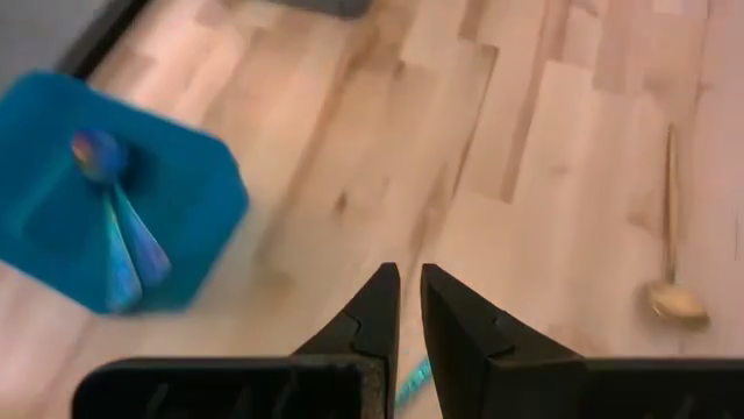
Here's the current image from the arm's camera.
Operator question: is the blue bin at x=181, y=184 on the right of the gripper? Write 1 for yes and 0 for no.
0
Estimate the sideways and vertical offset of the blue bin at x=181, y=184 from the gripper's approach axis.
left 6.7 in; down 1.1 in
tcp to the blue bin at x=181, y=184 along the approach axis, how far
7.9 in
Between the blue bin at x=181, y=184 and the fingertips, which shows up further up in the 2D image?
the blue bin at x=181, y=184
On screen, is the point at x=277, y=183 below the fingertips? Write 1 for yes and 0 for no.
0
